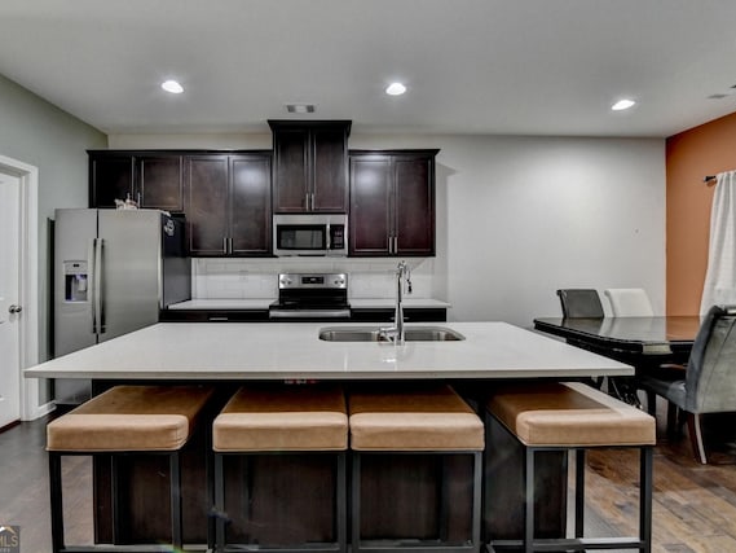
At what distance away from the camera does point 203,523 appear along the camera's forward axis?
1.81 meters

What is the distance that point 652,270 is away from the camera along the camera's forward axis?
489 centimetres

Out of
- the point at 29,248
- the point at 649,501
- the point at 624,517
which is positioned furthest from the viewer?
the point at 29,248

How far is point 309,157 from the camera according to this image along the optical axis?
164 inches

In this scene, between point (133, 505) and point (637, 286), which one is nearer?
point (133, 505)

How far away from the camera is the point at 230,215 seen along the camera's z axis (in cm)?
427

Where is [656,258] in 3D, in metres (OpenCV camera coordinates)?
(3.07, -0.19, 4.89)

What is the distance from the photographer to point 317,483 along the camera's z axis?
5.90 ft

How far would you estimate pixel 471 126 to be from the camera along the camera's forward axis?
14.4 feet

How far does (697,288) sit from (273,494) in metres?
4.61

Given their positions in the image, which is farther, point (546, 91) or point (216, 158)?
point (216, 158)

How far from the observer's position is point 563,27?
8.54ft

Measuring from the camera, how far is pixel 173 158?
4.22 m

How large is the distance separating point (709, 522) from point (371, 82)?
127 inches

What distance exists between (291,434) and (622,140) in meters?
4.85

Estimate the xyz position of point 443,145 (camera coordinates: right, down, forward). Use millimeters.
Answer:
(777, -1362, 4696)

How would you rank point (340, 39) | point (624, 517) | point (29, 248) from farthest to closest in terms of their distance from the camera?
1. point (29, 248)
2. point (340, 39)
3. point (624, 517)

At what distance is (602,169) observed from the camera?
481 centimetres

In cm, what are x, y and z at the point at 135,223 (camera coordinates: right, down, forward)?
(-196, -45, 369)

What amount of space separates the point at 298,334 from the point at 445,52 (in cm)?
201

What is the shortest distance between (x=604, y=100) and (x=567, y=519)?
3.21 m

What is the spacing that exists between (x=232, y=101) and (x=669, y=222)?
4.54 metres

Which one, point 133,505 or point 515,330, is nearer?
point 133,505
